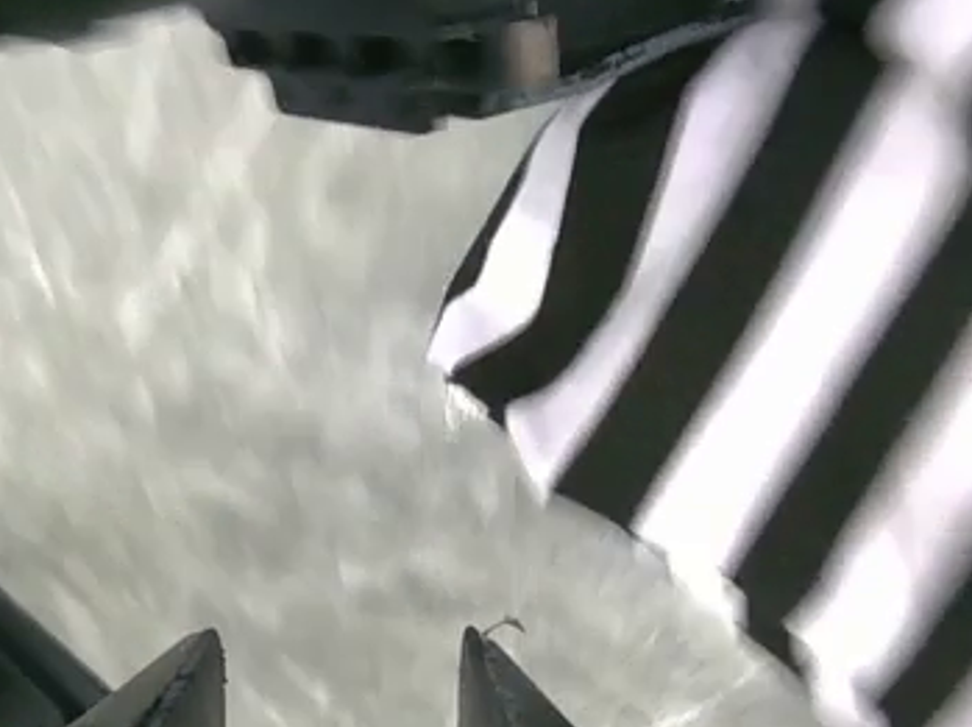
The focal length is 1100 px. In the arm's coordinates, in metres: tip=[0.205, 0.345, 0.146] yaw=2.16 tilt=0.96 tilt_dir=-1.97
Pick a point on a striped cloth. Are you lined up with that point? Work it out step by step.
Striped cloth: at (850, 302)
Going straight down, the gripper lands at: (670, 563)
Offset right in the picture ≈ 0.035 m
Offset up in the picture ≈ 0.054 m
Picture right, in the arm's axes = (cos(yaw), sin(yaw)) = (cos(2.16), sin(2.16)) = (-0.556, 0.831)
Picture up, in the arm's axes = (-sin(yaw), cos(yaw)) = (-0.831, -0.556)
Move = offset right × picture right + offset up × picture up = 0.035 × (-0.556, 0.831) + 0.054 × (-0.831, -0.556) = (-0.064, -0.001) m
New position = tip + move = (0.205, 0.345) + (-0.064, -0.001) = (0.141, 0.344) m
Distance to move = √((-0.064)² + (-0.001)²) = 0.064 m
Lined up (within 0.02 m)? 0.064 ≥ 0.02, so no
